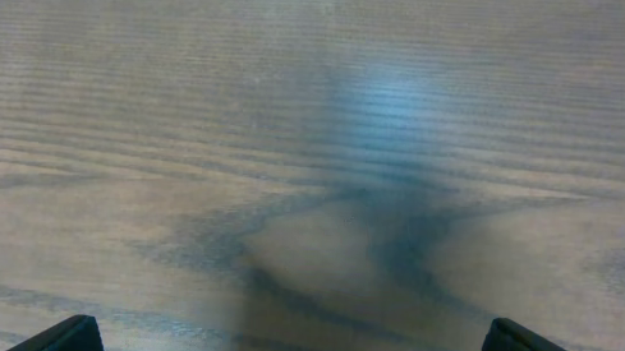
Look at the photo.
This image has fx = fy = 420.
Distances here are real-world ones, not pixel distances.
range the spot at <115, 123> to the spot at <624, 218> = 27.3 cm
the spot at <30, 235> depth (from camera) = 20.3 cm
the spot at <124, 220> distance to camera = 20.8 cm
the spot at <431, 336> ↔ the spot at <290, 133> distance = 12.4 cm
